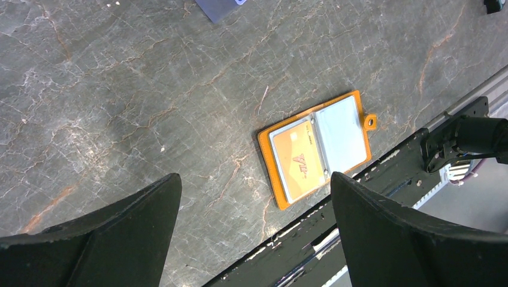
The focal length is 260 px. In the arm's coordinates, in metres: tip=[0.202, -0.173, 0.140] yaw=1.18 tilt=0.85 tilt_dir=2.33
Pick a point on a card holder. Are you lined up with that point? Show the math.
Card holder: pixel (314, 144)
Where the gripper would land if lowered vertically: (201, 147)
Offset right in the picture ~ 0.139 m
Offset up in the picture ~ -0.004 m
Picture right, in the arm's axes = (cos(yaw), sin(yaw)) = (cos(1.18), sin(1.18)) = (0.381, 0.925)
Picture up, in the arm's axes = (-sin(yaw), cos(yaw)) = (-0.925, 0.381)
Move = offset right * picture right + offset up * picture up = 0.139 * (0.381, 0.925) + (-0.004) * (-0.925, 0.381) = (0.057, 0.127) m
Target = tip + move = (0.202, -0.173) + (0.057, 0.127) = (0.259, -0.046) m
Distance to move = sqrt(0.057**2 + 0.127**2) = 0.139 m
Lined up (within 0.02 m)? 0.139 >= 0.02, so no
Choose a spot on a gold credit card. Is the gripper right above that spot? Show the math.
Gold credit card: pixel (295, 146)
Where the gripper would land if lowered vertically: (201, 147)
Offset right in the picture ~ 0.110 m
Offset up in the picture ~ -0.004 m
Picture right, in the arm's axes = (cos(yaw), sin(yaw)) = (cos(1.18), sin(1.18)) = (0.381, 0.925)
Picture up, in the arm's axes = (-sin(yaw), cos(yaw)) = (-0.925, 0.381)
Move = offset right * picture right + offset up * picture up = 0.110 * (0.381, 0.925) + (-0.004) * (-0.925, 0.381) = (0.046, 0.100) m
Target = tip + move = (0.202, -0.173) + (0.046, 0.100) = (0.248, -0.073) m
Distance to move = sqrt(0.046**2 + 0.100**2) = 0.110 m
Lined up (within 0.02 m)? 0.110 >= 0.02, so no
